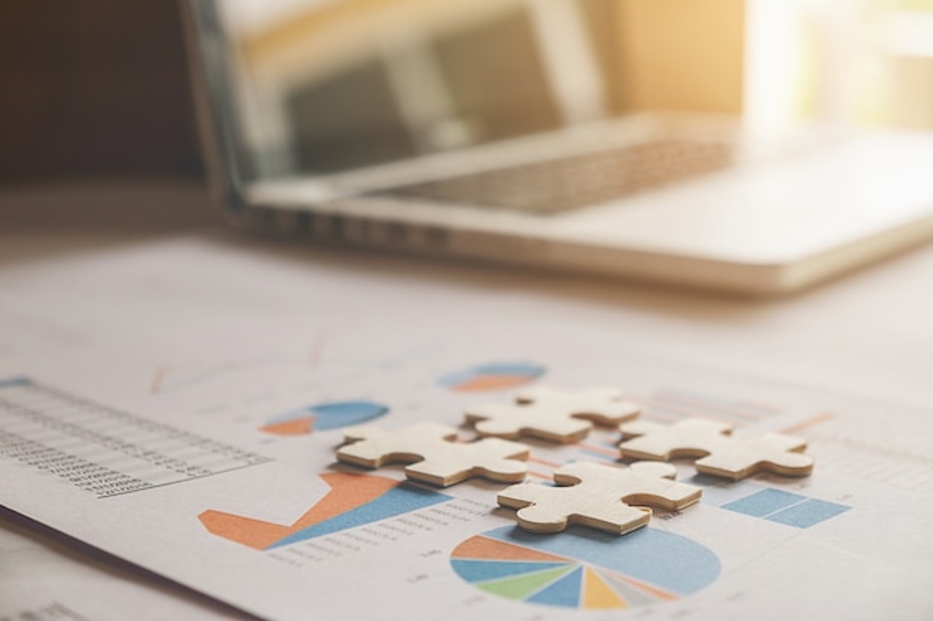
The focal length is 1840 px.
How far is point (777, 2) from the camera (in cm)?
149.6
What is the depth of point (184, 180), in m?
1.37
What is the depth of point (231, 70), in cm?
107.6
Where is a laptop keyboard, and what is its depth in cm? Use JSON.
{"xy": [576, 177], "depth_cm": 109.7}
